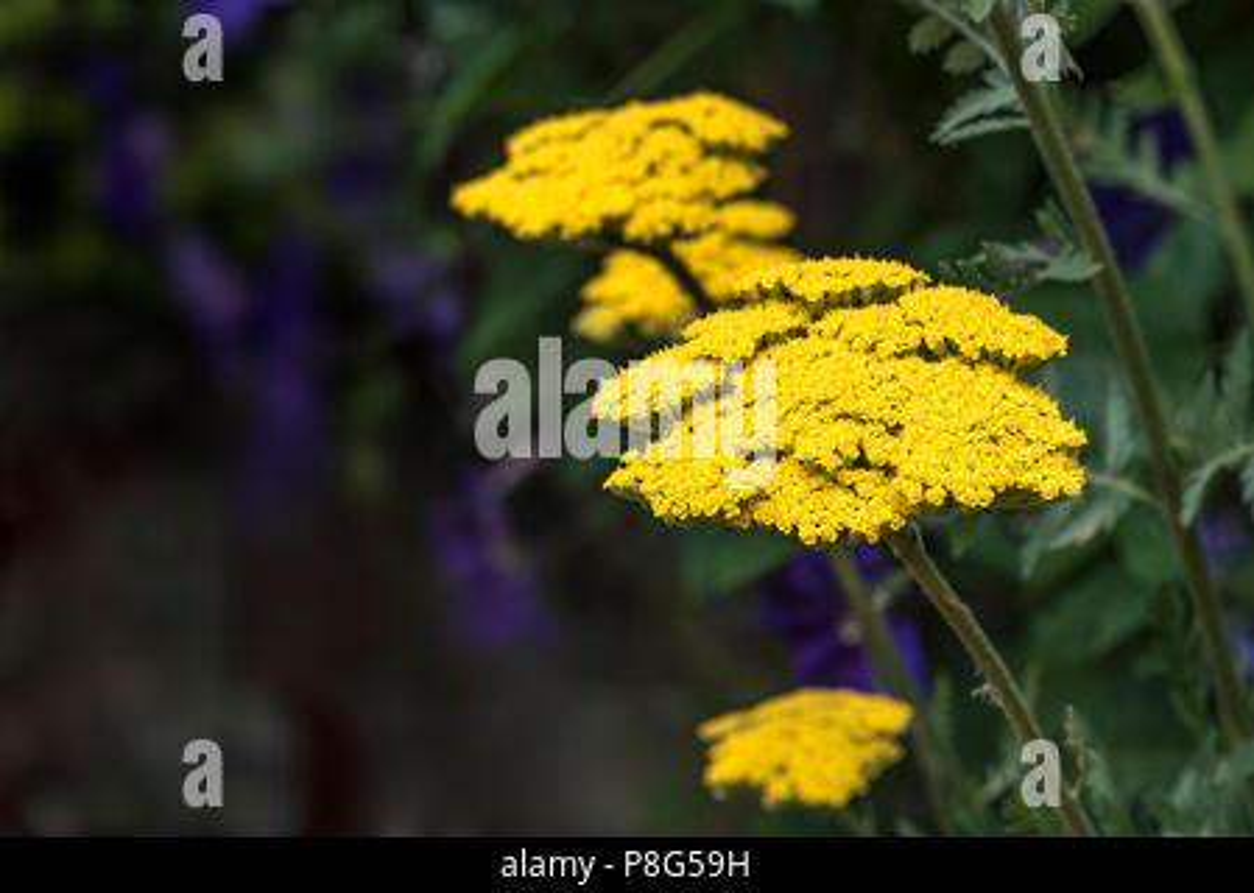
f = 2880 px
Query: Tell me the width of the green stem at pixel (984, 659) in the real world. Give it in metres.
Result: 0.005 metres.
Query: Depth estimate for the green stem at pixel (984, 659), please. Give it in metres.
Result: 0.608 metres.
